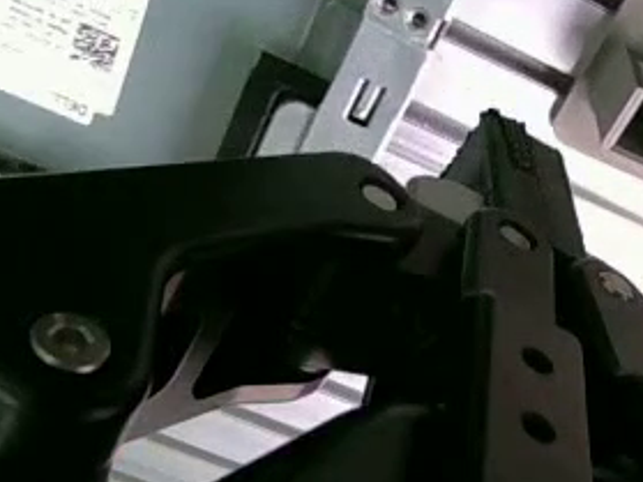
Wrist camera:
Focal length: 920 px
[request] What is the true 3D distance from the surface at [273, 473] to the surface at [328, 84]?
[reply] approx 5.7 inches
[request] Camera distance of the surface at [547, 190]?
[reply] 5.7 inches.
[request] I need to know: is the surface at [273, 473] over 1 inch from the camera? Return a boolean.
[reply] true
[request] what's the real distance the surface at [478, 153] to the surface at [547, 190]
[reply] My estimate is 0.6 inches.
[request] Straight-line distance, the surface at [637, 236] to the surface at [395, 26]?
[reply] It comes to 9.8 inches.
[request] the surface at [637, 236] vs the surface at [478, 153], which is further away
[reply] The surface at [637, 236].
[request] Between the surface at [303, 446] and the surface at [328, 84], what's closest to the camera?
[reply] The surface at [303, 446] is closest.
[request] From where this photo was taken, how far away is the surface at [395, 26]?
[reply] 7.5 inches from the camera.
